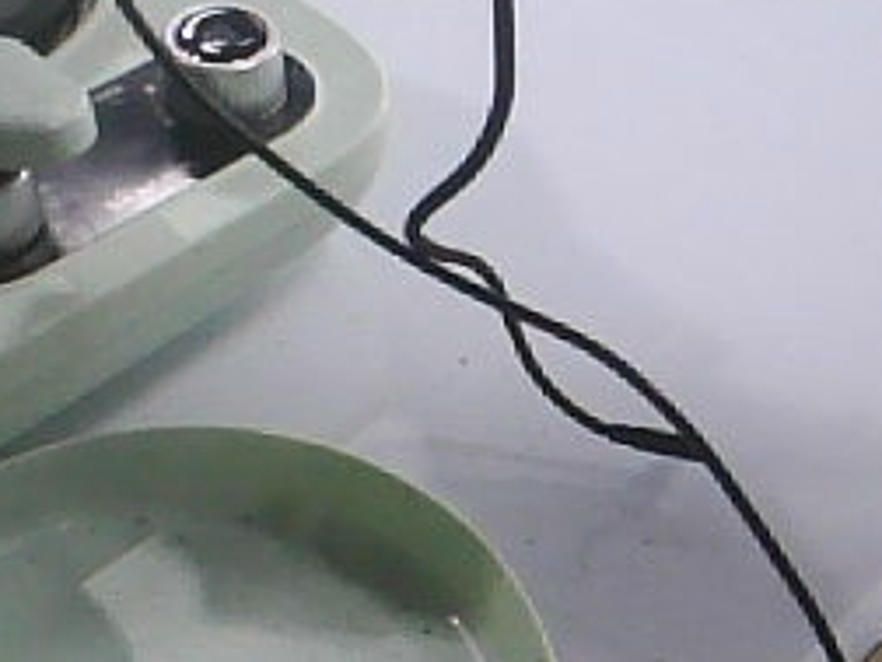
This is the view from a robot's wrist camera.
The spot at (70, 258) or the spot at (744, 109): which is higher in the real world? the spot at (70, 258)
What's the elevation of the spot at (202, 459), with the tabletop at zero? 15 mm
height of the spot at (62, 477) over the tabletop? 16 mm
